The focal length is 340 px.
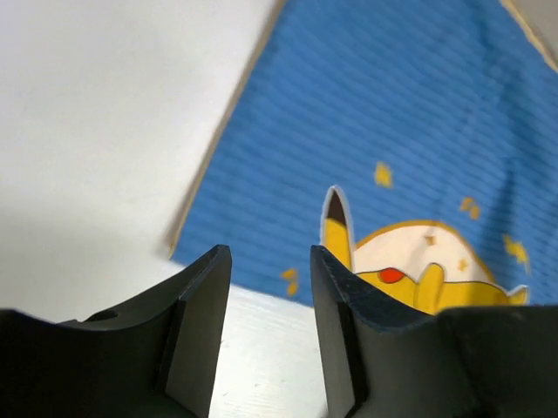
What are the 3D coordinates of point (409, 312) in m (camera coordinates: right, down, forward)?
(0.028, 0.022, 0.074)

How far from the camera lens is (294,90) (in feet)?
0.93

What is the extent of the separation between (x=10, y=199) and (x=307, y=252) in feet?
0.73

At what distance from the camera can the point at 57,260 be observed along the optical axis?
23.3 centimetres

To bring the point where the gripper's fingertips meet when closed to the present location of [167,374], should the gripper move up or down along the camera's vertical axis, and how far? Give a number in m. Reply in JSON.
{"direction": "down", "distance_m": 0.018}

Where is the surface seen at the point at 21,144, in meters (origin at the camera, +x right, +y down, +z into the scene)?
(-0.169, -0.045, 0.219)

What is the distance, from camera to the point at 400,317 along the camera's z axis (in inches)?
2.80

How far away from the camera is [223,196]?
270mm

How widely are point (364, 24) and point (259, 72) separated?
4.53 inches

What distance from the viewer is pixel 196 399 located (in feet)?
0.31

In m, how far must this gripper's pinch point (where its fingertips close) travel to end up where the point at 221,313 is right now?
0.03

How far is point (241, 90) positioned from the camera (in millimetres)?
272

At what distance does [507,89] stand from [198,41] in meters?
0.34

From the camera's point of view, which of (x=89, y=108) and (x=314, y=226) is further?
(x=314, y=226)

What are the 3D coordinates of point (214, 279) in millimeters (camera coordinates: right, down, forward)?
(-23, 23, 119)

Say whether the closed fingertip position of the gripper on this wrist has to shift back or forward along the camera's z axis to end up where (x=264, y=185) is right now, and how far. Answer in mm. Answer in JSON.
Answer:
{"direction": "forward", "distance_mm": 134}

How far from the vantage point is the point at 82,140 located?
0.23 m

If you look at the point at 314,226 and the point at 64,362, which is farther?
the point at 314,226

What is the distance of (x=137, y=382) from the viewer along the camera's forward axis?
0.198 ft

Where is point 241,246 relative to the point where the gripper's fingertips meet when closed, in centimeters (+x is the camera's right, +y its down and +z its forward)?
(-2.7, 1.1, 13.0)

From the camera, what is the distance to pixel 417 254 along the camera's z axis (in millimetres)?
361

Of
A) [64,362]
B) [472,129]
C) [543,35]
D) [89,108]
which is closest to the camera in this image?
[64,362]

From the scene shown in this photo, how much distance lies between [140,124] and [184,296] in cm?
19.5

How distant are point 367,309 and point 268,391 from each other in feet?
0.90

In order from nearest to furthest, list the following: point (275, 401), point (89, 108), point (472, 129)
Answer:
point (89, 108), point (275, 401), point (472, 129)

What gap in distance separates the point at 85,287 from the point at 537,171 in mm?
500

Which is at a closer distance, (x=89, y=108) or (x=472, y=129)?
(x=89, y=108)
